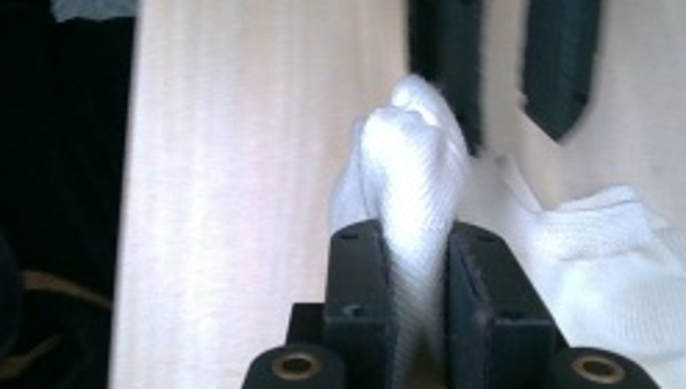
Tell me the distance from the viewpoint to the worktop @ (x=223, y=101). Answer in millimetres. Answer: 211 millimetres
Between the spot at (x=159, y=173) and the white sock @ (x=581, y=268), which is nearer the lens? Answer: The white sock @ (x=581, y=268)
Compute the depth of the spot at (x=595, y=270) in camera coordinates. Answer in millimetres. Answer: 162 millimetres
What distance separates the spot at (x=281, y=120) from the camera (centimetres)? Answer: 21 centimetres
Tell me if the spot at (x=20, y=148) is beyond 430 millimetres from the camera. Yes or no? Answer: No
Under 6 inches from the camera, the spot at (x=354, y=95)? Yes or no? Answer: No
